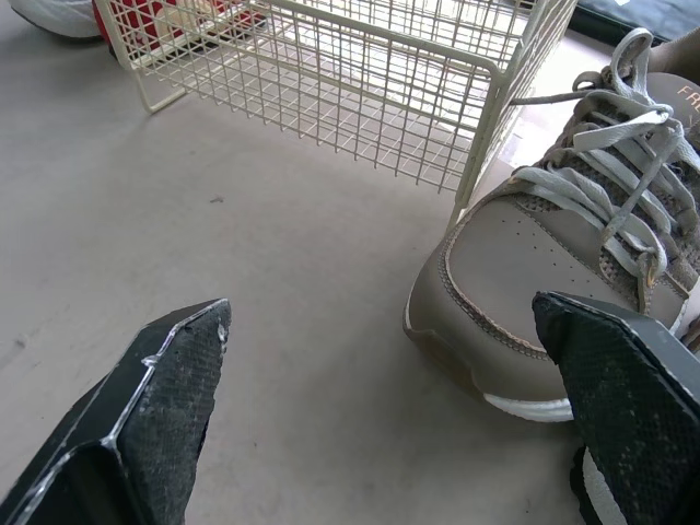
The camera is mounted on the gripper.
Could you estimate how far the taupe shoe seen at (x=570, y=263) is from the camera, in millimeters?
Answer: 173
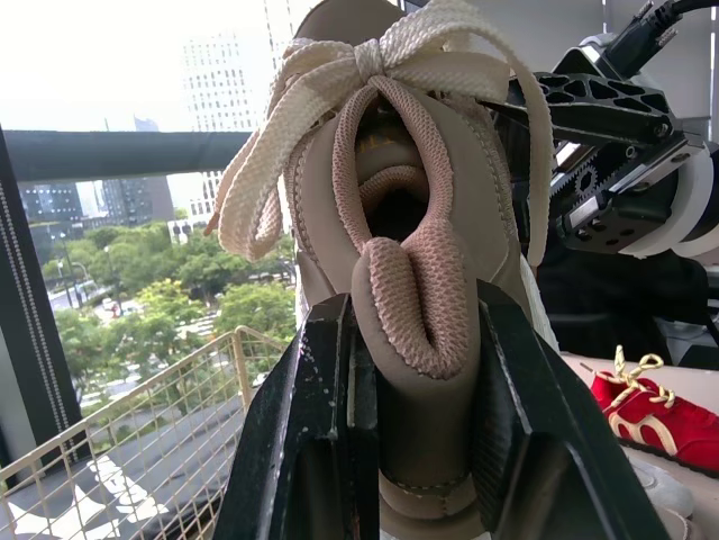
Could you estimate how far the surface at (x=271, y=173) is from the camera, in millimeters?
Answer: 109
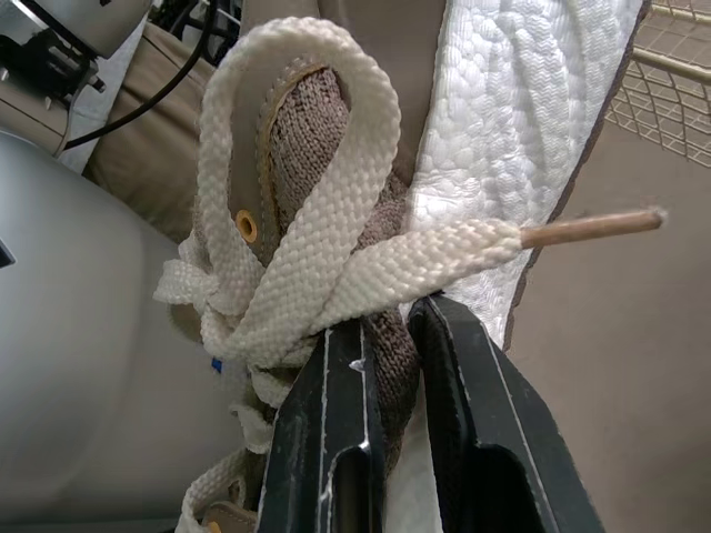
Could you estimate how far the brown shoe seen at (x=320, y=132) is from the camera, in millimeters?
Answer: 81
